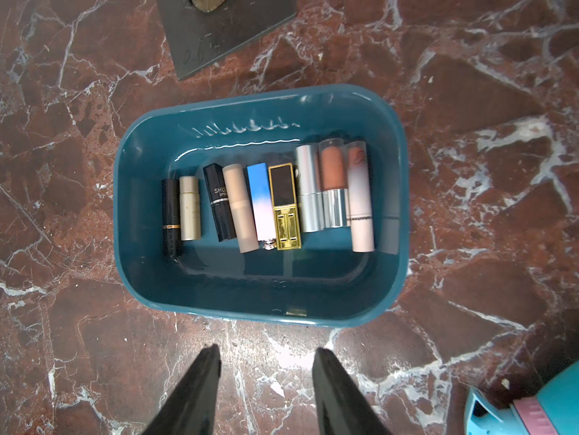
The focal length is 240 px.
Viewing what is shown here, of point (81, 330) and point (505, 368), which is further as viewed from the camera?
point (81, 330)

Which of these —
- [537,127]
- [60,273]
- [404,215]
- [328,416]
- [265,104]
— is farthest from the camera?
[60,273]

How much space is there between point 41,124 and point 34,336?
0.278 m

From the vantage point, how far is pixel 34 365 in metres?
0.307

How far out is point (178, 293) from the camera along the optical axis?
0.224 metres

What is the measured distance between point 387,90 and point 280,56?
0.111 metres

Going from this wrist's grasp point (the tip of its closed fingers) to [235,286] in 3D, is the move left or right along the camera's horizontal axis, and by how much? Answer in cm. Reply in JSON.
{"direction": "left", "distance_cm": 4.7}

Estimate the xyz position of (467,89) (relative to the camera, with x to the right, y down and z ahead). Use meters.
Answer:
(0.154, -0.104, 0.231)

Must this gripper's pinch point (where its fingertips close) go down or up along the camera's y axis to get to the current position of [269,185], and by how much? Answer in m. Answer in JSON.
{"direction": "up", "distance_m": 0.079}

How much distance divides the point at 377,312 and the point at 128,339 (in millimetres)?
292

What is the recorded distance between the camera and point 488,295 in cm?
22.8

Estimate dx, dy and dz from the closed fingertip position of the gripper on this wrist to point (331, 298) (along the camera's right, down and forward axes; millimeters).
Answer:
(45, 14, 122)

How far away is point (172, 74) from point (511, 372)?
0.429 meters

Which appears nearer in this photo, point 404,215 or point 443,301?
point 404,215

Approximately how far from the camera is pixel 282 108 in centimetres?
20.1

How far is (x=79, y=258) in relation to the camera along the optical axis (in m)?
0.295

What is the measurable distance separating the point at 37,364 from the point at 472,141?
0.576 metres

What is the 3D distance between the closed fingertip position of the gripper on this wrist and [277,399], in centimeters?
20.4

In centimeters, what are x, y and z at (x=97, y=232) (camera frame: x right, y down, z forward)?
(-24.8, 1.8, 29.1)

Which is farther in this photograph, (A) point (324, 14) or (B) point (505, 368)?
(A) point (324, 14)

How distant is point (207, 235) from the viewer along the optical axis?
0.868 ft

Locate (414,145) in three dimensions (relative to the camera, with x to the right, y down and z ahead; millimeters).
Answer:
(113, -61, 237)

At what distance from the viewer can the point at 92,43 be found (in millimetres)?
293

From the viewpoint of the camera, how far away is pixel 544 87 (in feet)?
0.732

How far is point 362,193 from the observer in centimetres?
22.2

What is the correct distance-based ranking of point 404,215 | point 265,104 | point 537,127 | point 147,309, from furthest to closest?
1. point 147,309
2. point 537,127
3. point 265,104
4. point 404,215

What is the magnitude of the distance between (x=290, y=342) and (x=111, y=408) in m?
0.252
